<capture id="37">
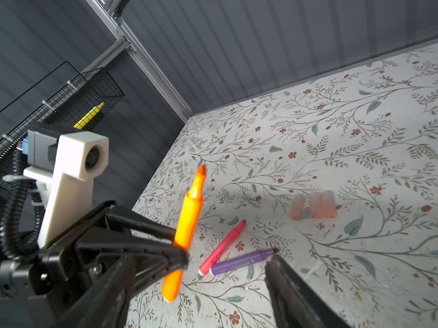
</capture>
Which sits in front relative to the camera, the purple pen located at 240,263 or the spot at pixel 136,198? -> The purple pen located at 240,263 is closer.
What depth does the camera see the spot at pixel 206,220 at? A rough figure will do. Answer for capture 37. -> Maybe 41 cm.
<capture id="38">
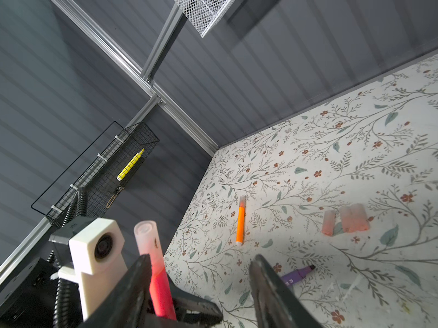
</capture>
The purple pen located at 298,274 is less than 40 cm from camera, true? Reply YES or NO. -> YES.
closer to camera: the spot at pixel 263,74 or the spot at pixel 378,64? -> Closer: the spot at pixel 378,64
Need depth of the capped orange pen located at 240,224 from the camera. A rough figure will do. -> The depth is 47 cm.
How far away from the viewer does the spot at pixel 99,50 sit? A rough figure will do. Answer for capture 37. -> Close to 60 cm.
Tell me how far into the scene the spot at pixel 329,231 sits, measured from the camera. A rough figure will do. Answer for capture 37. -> About 28 cm from the camera.
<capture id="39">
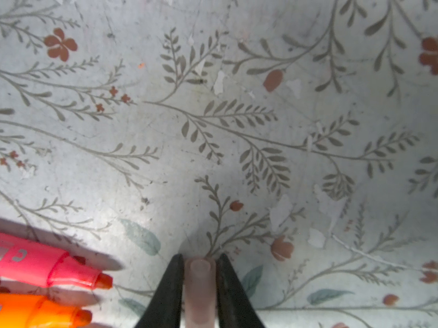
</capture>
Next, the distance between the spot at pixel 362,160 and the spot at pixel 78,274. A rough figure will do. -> ~15 cm
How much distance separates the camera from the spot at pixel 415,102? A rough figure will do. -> 10 cm, roughly.
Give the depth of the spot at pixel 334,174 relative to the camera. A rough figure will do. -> It's roughly 10 cm from the lens.
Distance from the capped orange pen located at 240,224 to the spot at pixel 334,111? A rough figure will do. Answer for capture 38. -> My estimate is 36 cm.
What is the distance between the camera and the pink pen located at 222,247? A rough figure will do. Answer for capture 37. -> Maybe 34 cm.
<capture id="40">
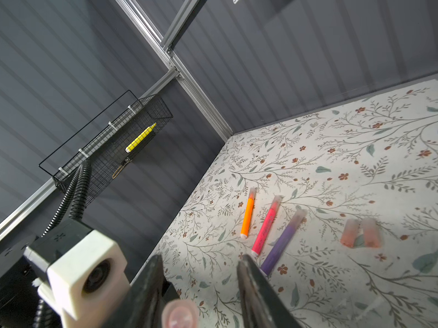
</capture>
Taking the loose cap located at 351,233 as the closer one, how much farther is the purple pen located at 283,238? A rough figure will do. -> 6 cm farther.
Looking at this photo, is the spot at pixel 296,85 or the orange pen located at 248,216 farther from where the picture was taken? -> It's the spot at pixel 296,85.
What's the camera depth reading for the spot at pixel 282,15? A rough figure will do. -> 48 cm.
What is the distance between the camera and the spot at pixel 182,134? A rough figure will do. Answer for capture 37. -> Somewhere near 76 cm.
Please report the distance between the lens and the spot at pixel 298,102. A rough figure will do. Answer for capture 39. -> Close to 9 cm.
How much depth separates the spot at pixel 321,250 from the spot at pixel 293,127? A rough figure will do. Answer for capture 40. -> 28 cm behind.
